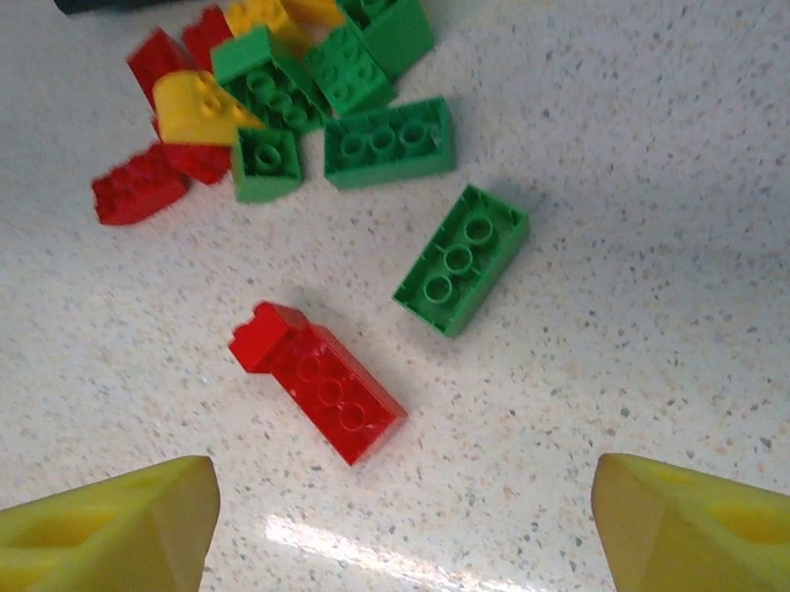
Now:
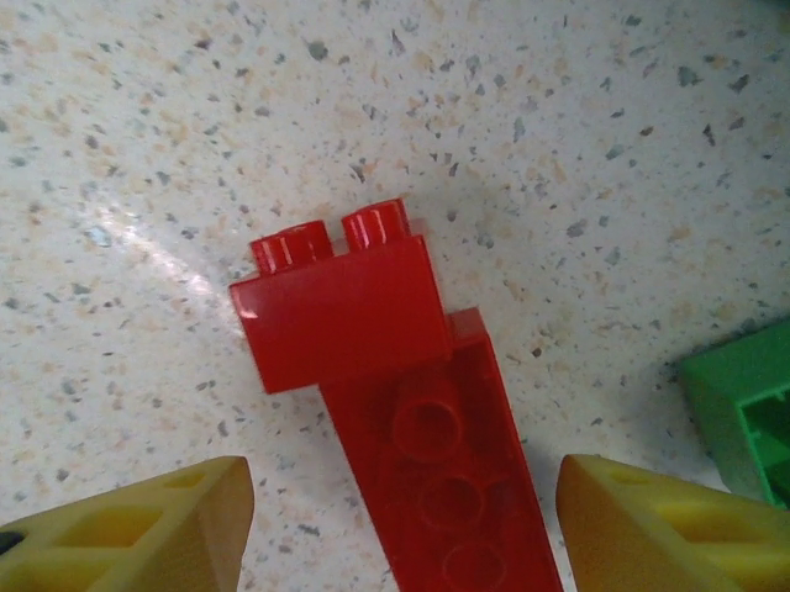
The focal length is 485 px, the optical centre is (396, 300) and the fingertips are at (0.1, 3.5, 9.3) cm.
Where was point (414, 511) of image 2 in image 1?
[319, 403]
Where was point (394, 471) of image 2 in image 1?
[305, 390]
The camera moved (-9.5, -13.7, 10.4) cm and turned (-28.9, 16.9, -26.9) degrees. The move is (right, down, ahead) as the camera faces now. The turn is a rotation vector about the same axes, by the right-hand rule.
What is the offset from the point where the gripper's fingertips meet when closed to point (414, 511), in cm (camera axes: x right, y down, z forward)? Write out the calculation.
Same point in image 1: (319, 403)
Lens distortion: small
Corrected for the turn = (319, 403) rotated by (28.9, -16.9, 26.9) degrees = (172, 65)
Disparity in y = 65 - 511 = -446 px
Pixels from centre = 65 - 300 = -235 px
Depth = (focal length * move down - pixels from centre * move ahead) / disparity = (485 * (-13.7) - (-235) * 10.4) / (-446) = (-6644.5 - (-2444)) / (-446) = -4200.5 / (-446) = 9.4 cm
Right of the camera = (x - centre x) * depth / focal length = (414 - 396) * 9.4 / 485 = 0.3 cm
Down from the camera = (y - centre y) * depth / focal length = (511 - 300) * 9.4 / 485 = 4.1 cm
From the fingertips = (right, down, depth) - fingertips = (0.3, 4.1, 9.4) - (0.1, 3.5, 9.3) = (0.2, 0.6, 0.1) cm
Is that point where the fingertips would close? yes
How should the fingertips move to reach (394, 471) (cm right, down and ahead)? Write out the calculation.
Same point in image 1: (305, 390)
Lens distortion: small
Corrected for the turn = (305, 390) rotated by (28.9, -16.9, 26.9) degrees = (160, 41)
Disparity in y = 41 - 471 = -430 px
Pixels from centre = 41 - 300 = -259 px
Depth = (focal length * move down - pixels from centre * move ahead) / disparity = (485 * (-13.7) - (-259) * 10.4) / (-430) = (-6644.5 - (-2693.6)) / (-430) = -3950.9 / (-430) = 9.2 cm
Right of the camera = (x - centre x) * depth / focal length = (394 - 396) * 9.2 / 485 = 0.0 cm
Down from the camera = (y - centre y) * depth / focal length = (471 - 300) * 9.2 / 485 = 3.2 cm
From the fingertips = (right, down, depth) - fingertips = (0.0, 3.2, 9.2) - (0.1, 3.5, 9.3) = (-0.1, -0.3, -0.1) cm
Is that point where the fingertips would close? yes
